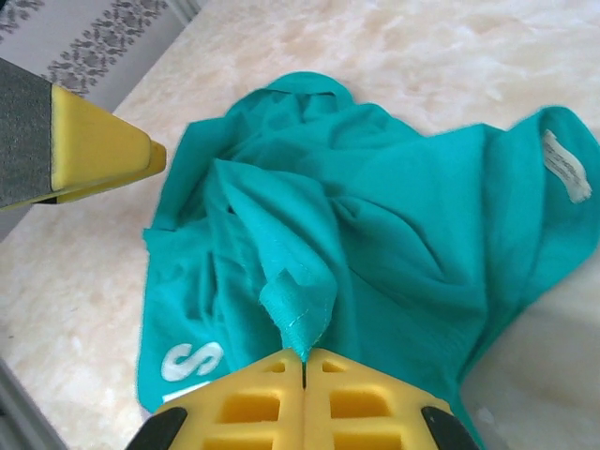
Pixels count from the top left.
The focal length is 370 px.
[INFO] the spot at (205, 323) z distance from camera (m): 0.212
[INFO] more distant of the spot at (321, 281) / the spot at (507, 222): spot at (507, 222)
[INFO] the spot at (427, 296) z-depth (m): 0.169
[INFO] distance from camera to the spot at (41, 13) (m): 0.615
[INFO] the spot at (31, 382) camera distance (m): 0.339
